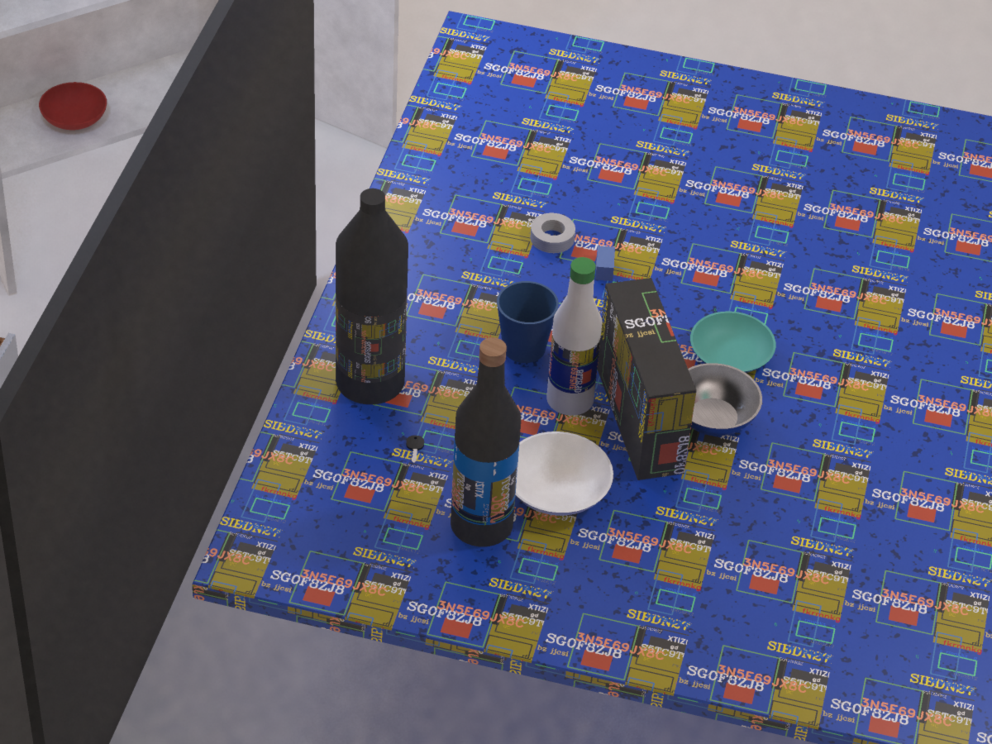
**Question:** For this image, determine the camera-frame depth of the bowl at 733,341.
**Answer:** 3.2 m

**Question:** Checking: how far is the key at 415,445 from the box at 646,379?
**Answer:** 0.3 m

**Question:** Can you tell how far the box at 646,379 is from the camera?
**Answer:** 2.9 m

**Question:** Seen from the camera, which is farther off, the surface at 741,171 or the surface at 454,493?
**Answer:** The surface at 741,171

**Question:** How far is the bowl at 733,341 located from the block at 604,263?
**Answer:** 0.2 m

